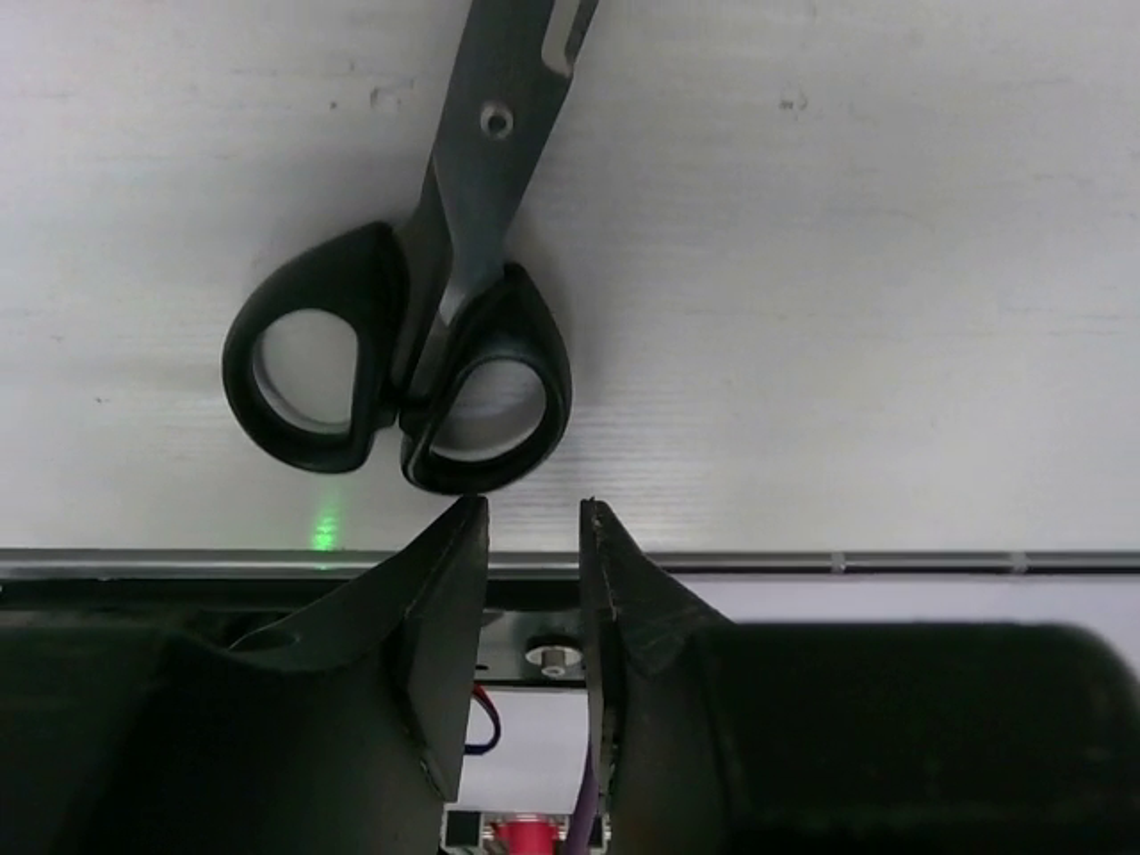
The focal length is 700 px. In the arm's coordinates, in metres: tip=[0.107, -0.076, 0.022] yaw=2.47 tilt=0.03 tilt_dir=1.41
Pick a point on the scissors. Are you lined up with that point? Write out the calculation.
Scissors: pixel (433, 301)
Spot straight below the gripper: (531, 482)
Offset right in the image ≈ -0.014 m
Offset up in the image ≈ 0.051 m
Image right, in the arm's axes = (cos(yaw), sin(yaw)) = (cos(2.47), sin(2.47)) = (-0.783, 0.622)
Image up, in the arm's axes = (-sin(yaw), cos(yaw)) = (-0.622, -0.783)
Move = offset right × image right + offset up × image up = -0.014 × (-0.783, 0.622) + 0.051 × (-0.622, -0.783) = (-0.021, -0.049) m
New position = tip + move = (0.107, -0.076) + (-0.021, -0.049) = (0.086, -0.125) m
Distance to move = √((-0.021)² + (-0.049)²) = 0.053 m
Lined up (within 0.02 m)? 0.053 ≥ 0.02, so no
